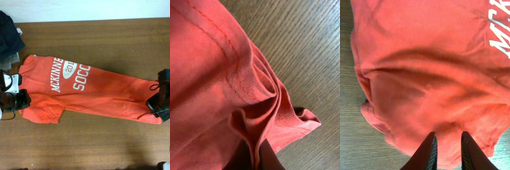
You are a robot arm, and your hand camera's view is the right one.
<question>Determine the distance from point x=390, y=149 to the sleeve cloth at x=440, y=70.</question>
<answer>about 4.5 inches</answer>
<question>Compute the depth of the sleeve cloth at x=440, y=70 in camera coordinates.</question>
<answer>about 7.0 inches</answer>
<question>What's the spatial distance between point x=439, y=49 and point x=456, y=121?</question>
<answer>about 3.5 inches</answer>
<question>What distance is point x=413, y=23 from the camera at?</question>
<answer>about 6.6 inches</answer>
